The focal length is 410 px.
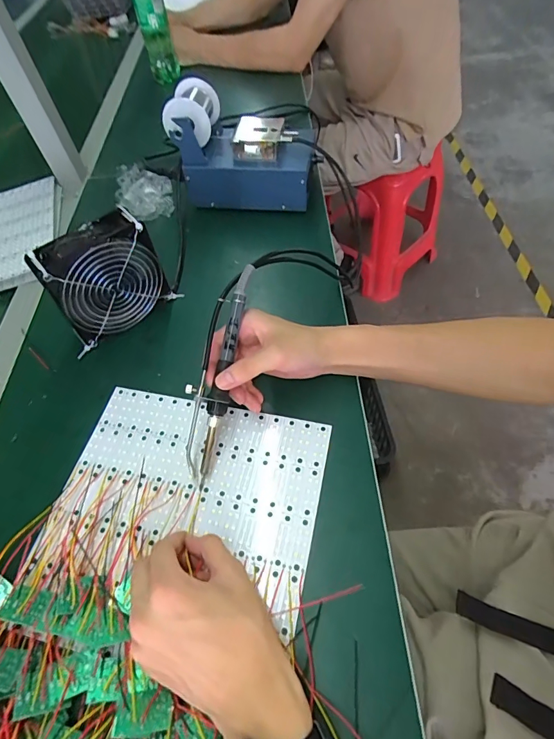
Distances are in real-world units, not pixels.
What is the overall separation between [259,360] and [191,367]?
12.0cm

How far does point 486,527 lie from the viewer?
1.675ft

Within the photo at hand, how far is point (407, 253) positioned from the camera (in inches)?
56.02

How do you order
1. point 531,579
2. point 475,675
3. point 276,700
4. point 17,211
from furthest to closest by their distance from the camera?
point 17,211 → point 531,579 → point 475,675 → point 276,700

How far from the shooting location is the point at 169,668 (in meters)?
0.258

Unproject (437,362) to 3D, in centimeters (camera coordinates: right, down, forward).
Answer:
(15.7, -0.7, 40.1)

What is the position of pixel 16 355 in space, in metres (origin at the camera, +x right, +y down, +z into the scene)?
(-0.313, -0.017, 0.494)

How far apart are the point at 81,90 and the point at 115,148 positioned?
364 mm

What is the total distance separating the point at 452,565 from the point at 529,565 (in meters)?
0.089

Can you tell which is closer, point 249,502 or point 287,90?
point 249,502

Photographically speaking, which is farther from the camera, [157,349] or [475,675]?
[157,349]

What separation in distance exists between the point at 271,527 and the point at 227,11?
1267 millimetres

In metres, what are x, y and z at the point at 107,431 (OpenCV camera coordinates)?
(-0.175, 0.064, 0.425)

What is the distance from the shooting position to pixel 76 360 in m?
0.479

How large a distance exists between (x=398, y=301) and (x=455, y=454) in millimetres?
595

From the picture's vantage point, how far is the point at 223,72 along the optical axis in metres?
0.953

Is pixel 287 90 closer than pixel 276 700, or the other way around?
pixel 276 700

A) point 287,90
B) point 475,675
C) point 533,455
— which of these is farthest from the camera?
point 533,455

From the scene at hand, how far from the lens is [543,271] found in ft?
5.147

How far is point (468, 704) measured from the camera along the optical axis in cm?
35.9

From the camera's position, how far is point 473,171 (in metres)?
2.011

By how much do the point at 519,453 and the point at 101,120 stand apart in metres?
1.475

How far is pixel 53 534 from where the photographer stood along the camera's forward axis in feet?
1.198
